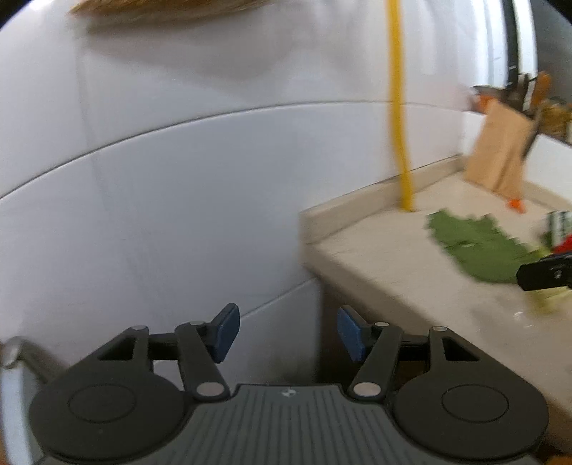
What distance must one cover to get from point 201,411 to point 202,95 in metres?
0.224

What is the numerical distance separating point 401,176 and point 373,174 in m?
0.048

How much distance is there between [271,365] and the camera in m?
0.421

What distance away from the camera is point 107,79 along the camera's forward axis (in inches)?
5.33

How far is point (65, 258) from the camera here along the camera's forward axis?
0.558 ft

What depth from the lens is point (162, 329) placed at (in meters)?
0.265

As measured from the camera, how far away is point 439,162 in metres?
0.506

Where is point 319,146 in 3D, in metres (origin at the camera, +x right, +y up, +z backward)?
(0.036, 0.118, -0.293)

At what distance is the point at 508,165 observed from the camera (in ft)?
1.329

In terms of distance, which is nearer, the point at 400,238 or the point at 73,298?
the point at 73,298

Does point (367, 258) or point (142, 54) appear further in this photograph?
point (367, 258)

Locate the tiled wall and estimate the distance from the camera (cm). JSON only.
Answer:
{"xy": [171, 186], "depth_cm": 21.1}

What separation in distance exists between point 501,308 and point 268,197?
282 millimetres

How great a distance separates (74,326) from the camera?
0.635 feet

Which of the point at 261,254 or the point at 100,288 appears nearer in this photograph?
the point at 100,288

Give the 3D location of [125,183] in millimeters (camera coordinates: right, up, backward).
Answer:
(-133, 53, -184)

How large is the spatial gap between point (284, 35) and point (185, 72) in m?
0.108

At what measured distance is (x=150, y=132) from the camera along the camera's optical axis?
18.0cm
